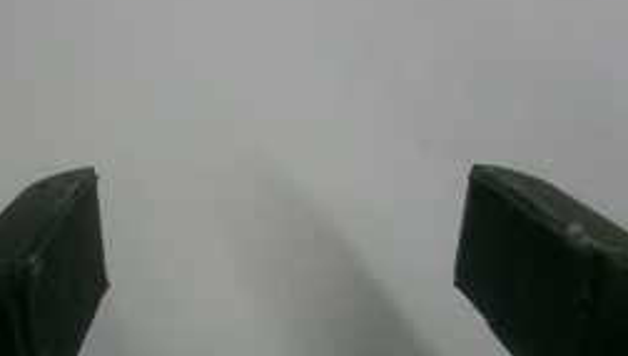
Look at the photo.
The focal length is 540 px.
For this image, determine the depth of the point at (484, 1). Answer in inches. 7.4 inches
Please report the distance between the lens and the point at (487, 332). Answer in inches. 5.3 inches
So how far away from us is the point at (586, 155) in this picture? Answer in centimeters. 15.8 centimeters
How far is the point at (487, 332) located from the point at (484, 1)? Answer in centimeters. 10.8 centimeters
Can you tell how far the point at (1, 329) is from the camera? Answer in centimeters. 6.4 centimeters
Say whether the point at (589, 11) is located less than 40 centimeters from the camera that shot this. Yes
